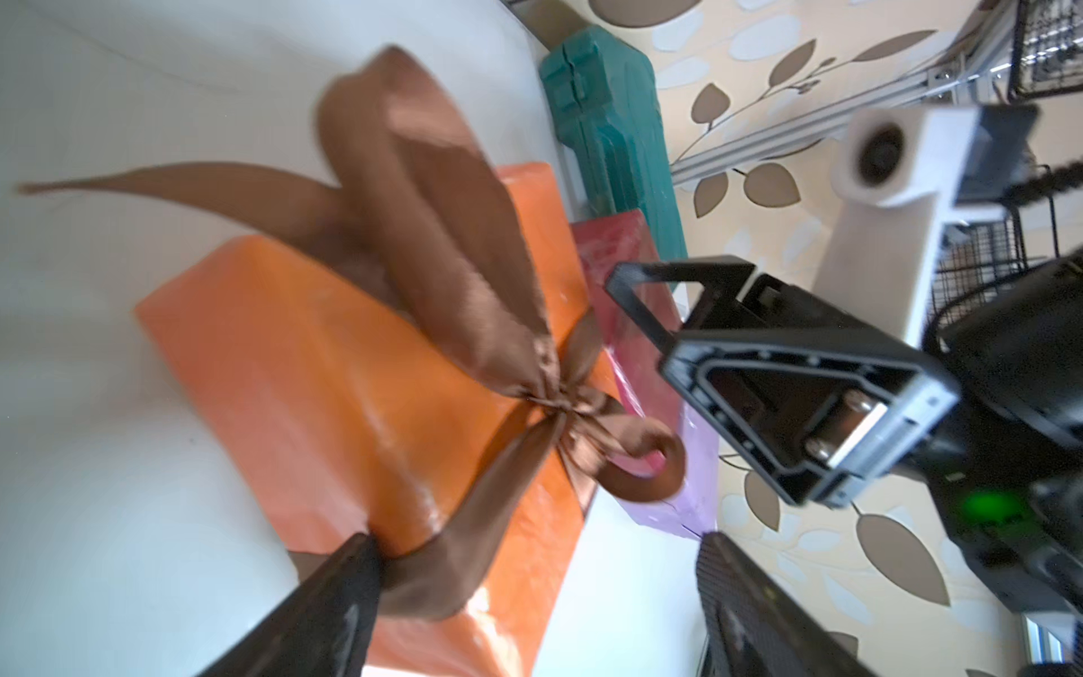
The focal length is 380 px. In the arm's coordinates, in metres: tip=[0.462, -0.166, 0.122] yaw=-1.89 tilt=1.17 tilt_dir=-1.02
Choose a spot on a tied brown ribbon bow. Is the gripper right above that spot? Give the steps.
Tied brown ribbon bow: at (558, 398)
Going straight down, the gripper lands at: (495, 545)
Gap right in the picture ≈ 0.036 m
Gap up in the picture ≈ 0.043 m
Picture right, in the arm's axes = (cos(yaw), sin(yaw)) = (cos(-1.89), sin(-1.89)) = (-0.314, -0.949)
Picture up, in the arm's axes = (-sin(yaw), cos(yaw)) = (0.949, -0.314)
Move = gap right × picture right + gap up × picture up = 0.036 × (-0.314, -0.949) + 0.043 × (0.949, -0.314) = (0.030, -0.048) m
Target = tip + move = (0.462, -0.166) + (0.030, -0.048) = (0.492, -0.214) m
Distance to move = √(0.030² + (-0.048)²) = 0.057 m
Lined up (within 0.02 m)? 0.057 ≥ 0.02, so no
